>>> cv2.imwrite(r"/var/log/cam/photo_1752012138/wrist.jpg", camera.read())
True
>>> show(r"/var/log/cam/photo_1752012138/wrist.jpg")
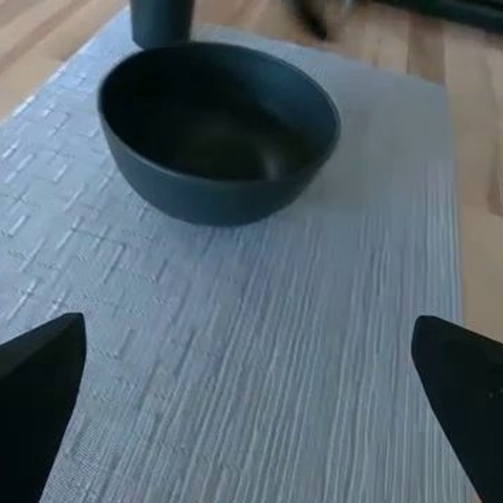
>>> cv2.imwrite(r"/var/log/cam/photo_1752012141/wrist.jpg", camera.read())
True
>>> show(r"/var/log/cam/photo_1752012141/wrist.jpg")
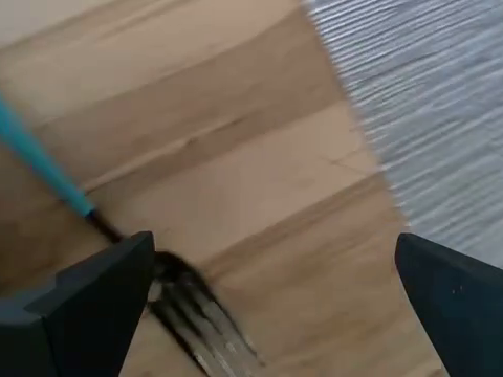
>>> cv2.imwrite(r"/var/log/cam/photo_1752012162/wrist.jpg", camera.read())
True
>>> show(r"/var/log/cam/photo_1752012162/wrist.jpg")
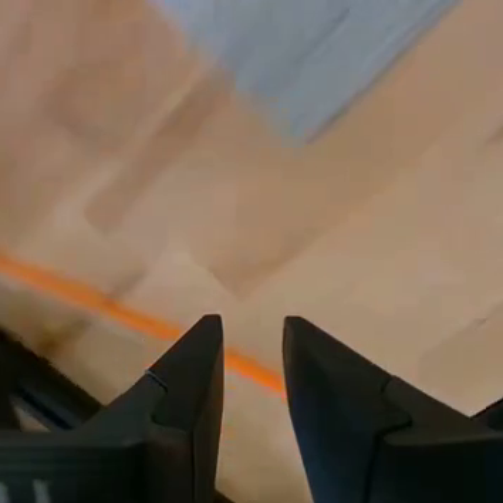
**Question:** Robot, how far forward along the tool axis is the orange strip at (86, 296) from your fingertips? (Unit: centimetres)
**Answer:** 12.4 centimetres

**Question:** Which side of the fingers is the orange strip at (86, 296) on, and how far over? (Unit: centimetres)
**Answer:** left by 7.9 centimetres

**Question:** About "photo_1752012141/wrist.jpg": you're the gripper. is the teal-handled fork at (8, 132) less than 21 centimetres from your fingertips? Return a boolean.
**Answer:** true

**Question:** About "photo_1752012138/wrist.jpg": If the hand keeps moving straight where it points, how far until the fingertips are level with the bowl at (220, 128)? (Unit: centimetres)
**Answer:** 27.3 centimetres

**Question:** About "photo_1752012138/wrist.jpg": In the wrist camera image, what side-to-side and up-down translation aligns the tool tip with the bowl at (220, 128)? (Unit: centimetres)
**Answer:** left by 0.9 centimetres, up by 3.0 centimetres

